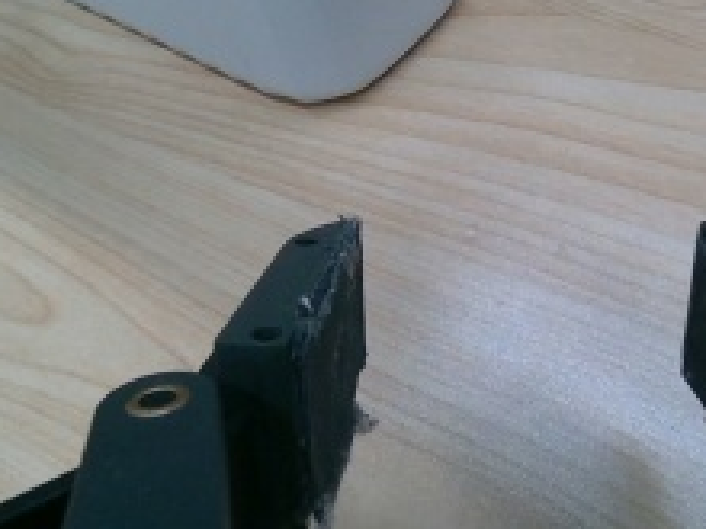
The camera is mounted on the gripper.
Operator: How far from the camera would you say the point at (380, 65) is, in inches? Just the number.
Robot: 6.9
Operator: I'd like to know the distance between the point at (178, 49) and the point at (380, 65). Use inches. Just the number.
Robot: 2.3
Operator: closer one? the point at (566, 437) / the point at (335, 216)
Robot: point at (566, 437)
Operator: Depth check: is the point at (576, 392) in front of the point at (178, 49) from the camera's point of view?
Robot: yep
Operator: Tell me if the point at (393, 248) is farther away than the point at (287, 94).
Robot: nope
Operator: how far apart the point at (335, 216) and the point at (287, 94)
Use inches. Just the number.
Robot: 1.4
